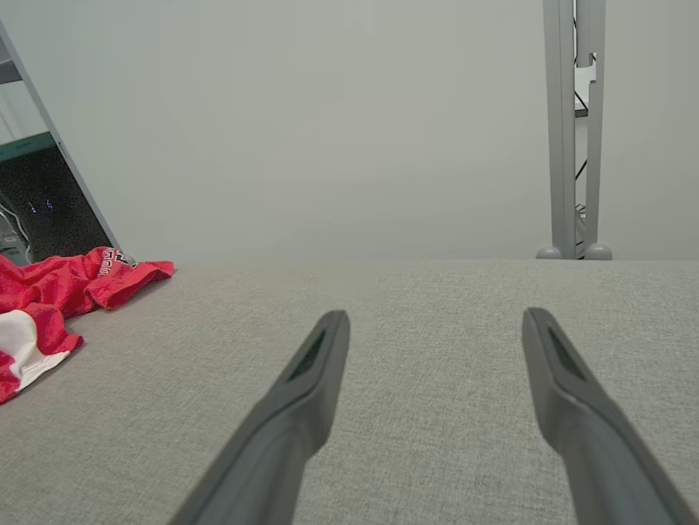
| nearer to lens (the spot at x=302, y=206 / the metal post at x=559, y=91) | The metal post at x=559, y=91 |
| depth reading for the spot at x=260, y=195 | 0.849 meters |
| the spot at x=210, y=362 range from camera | 0.322 meters |
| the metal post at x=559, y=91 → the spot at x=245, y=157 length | 0.542 meters |
